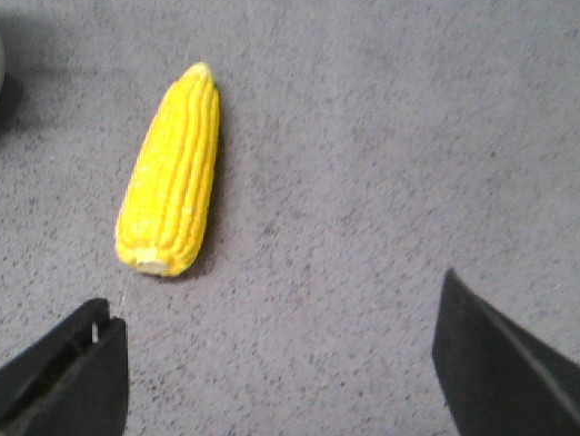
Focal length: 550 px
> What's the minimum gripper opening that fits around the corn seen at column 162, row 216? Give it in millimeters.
48 mm
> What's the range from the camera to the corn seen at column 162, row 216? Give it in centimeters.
31.0 cm
